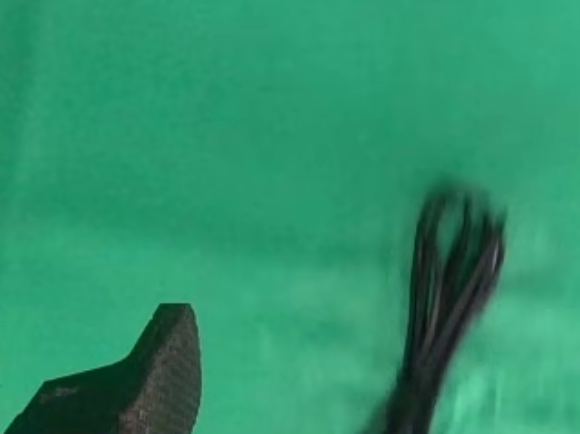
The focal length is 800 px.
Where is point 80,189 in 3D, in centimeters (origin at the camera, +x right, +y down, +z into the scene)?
(-7.4, -0.9, 30.3)

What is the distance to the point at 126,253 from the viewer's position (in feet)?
1.01

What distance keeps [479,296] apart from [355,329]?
0.05 m

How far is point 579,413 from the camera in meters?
0.33

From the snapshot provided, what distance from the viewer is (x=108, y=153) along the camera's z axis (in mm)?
303

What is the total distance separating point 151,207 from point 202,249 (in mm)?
24

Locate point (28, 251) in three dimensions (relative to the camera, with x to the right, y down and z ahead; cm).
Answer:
(-9.3, 1.3, 30.3)

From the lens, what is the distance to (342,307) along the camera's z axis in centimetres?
31.5

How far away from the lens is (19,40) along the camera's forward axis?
29.9cm

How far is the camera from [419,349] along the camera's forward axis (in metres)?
0.32

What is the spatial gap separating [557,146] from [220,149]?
0.441ft

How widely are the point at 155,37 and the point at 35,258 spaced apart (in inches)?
3.60

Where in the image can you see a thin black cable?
(428, 373)

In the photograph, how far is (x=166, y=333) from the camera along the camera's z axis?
135mm

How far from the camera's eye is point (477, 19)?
0.31 meters
